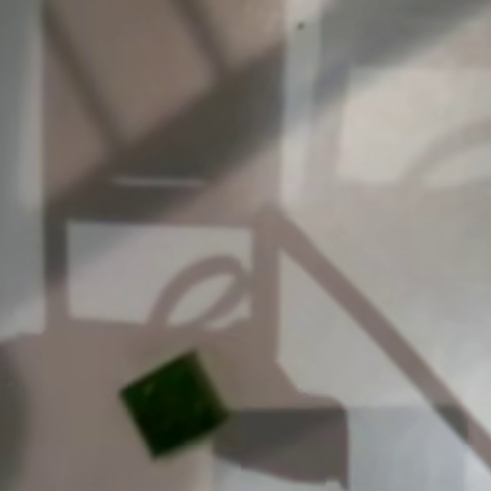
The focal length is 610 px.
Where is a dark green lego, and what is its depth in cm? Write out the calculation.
Position in the image: (172, 403)
Edges: (137, 427), (212, 386)
Apparent size = √((212 − 137)² + (427 − 386)²) = 85 px
True size ≈ 2.0 cm
Depth = focal length × true size ÷ apparent size = 610 × 2.0 ÷ 85 = 14.4 cm
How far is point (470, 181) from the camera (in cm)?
11.7
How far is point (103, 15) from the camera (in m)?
0.129
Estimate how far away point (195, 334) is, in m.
0.134
